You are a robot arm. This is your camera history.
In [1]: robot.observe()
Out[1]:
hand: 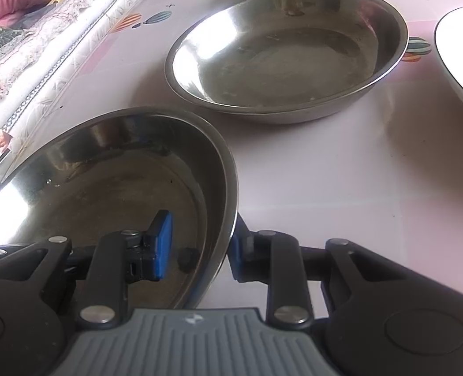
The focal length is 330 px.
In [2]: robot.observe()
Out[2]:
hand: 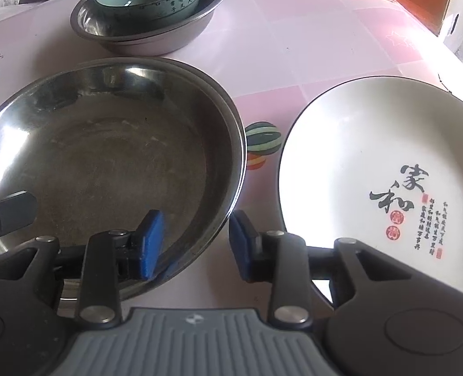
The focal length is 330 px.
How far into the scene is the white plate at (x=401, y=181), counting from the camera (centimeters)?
The camera is 21.2 cm from the white plate at (x=401, y=181).
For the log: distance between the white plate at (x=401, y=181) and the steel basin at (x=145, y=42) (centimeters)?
That's roughly 23.3 cm.
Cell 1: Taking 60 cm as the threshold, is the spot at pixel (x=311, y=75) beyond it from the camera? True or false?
False.
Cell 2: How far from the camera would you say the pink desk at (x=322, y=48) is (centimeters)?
Close to 28.8 cm.
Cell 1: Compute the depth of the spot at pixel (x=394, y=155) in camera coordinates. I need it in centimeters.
Its depth is about 18.0 cm.
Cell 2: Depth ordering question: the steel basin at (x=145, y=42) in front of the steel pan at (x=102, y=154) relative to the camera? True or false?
False.
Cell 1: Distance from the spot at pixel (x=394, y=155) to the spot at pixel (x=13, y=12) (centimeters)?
Somewhere around 97.2 cm.
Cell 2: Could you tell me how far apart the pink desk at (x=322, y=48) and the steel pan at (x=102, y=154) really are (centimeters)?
It's about 22.2 cm.
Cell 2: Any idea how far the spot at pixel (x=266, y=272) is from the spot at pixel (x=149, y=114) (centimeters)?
~18.3 cm
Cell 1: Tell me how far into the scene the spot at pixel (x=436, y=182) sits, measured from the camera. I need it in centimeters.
15.9 cm from the camera.
